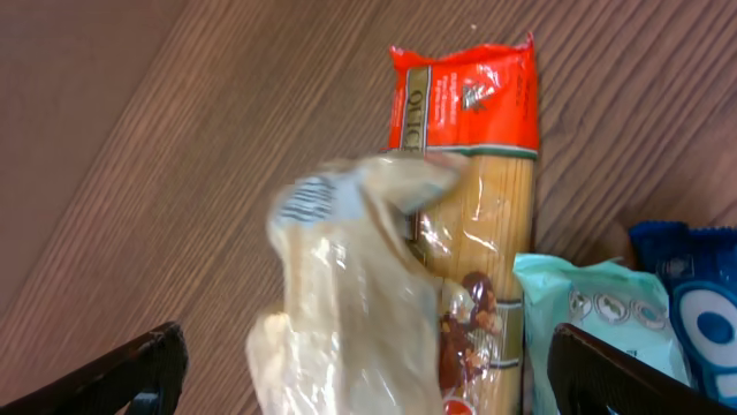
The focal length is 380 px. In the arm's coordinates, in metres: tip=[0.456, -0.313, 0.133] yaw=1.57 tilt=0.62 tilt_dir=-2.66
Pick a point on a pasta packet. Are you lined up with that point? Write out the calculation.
Pasta packet: at (464, 110)
Where the gripper would land, going straight down: (421, 302)
Gap right in the image ≈ 0.021 m
Gap up in the image ≈ 0.097 m
Image right, in the arm's axes = (cos(yaw), sin(yaw)) = (cos(1.57), sin(1.57)) = (0.001, 1.000)
Image up, in the arm's axes = (-sin(yaw), cos(yaw)) = (-1.000, 0.001)
Move = gap right × image right + gap up × image up = 0.021 × (0.001, 1.000) + 0.097 × (-1.000, 0.001) = (-0.097, 0.021) m
New position = tip + move = (0.456, -0.313) + (-0.097, 0.021) = (0.359, -0.292) m
Length of the move = √((-0.097)² + 0.021²) = 0.099 m
Lined up (within 0.02 m)? 0.099 ≥ 0.02, so no
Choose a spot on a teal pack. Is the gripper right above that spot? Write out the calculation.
Teal pack: at (602, 297)
Where the gripper would land, going straight down: (421, 302)
Gap right in the image ≈ 0.077 m
Gap up in the image ≈ 0.003 m
Image right, in the arm's axes = (cos(yaw), sin(yaw)) = (cos(1.57), sin(1.57)) = (0.001, 1.000)
Image up, in the arm's axes = (-sin(yaw), cos(yaw)) = (-1.000, 0.001)
Move = gap right × image right + gap up × image up = 0.077 × (0.001, 1.000) + 0.003 × (-1.000, 0.001) = (-0.003, 0.077) m
New position = tip + move = (0.456, -0.313) + (-0.003, 0.077) = (0.453, -0.236) m
Length of the move = √((-0.003)² + 0.077²) = 0.077 m
Lined up (within 0.02 m)? 0.077 ≥ 0.02, so no
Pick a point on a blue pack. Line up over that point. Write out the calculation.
Blue pack: at (684, 254)
Where the gripper would land, going straight down: (421, 302)
Gap right in the image ≈ 0.114 m
Gap up in the image ≈ 0.022 m
Image right, in the arm's axes = (cos(yaw), sin(yaw)) = (cos(1.57), sin(1.57)) = (0.001, 1.000)
Image up, in the arm's axes = (-sin(yaw), cos(yaw)) = (-1.000, 0.001)
Move = gap right × image right + gap up × image up = 0.114 × (0.001, 1.000) + 0.022 × (-1.000, 0.001) = (-0.022, 0.114) m
New position = tip + move = (0.456, -0.313) + (-0.022, 0.114) = (0.434, -0.199) m
Length of the move = √((-0.022)² + 0.114²) = 0.116 m
Already lined up (within 0.02 m)? 0.116 ≥ 0.02, so no
